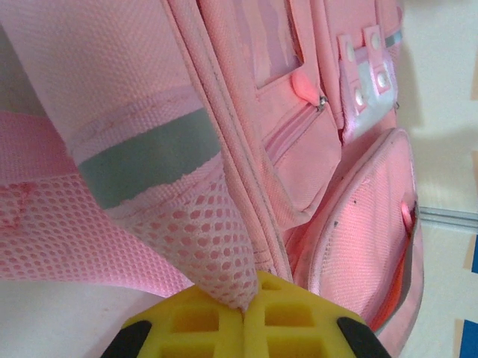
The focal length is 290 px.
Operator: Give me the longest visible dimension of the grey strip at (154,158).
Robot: around 29mm
